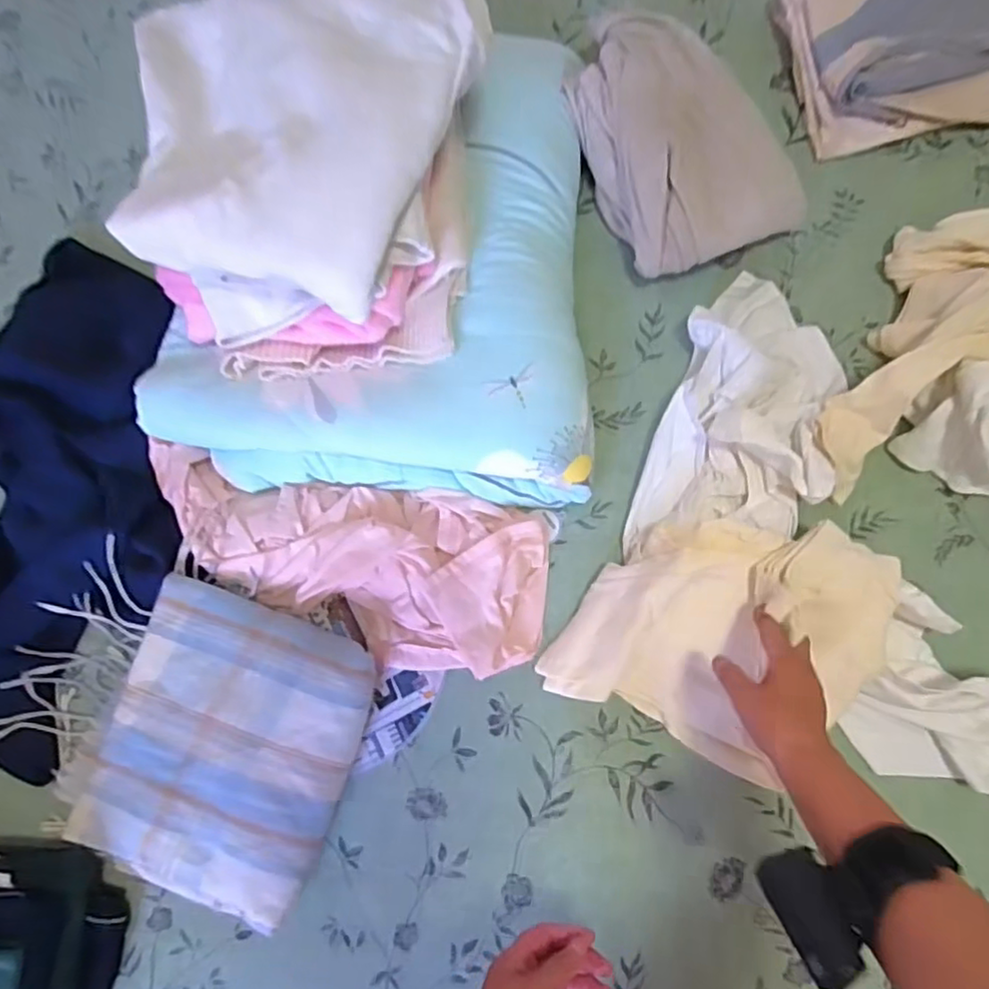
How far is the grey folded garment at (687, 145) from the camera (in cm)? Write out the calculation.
Edges: (619, 12), (714, 260)
Physical size ≈ 28.3 cm
Size in pixels = √((714 − 619)² + (260 − 12)²) = 266 px
Focal length ≈ 650 px
Depth = focal length × physical size / size in pixels = 650 × 28.3 / 266 = 69.2 cm
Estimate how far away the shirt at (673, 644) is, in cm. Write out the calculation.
Edges: (600, 571), (860, 690)
Physical size ≈ 26.1 cm
Size in pixels = √((860 − 600)² + (690 − 571)²) = 286 px
Depth = focal length × physical size / size in pixels = 650 × 26.1 / 286 = 59.3 cm
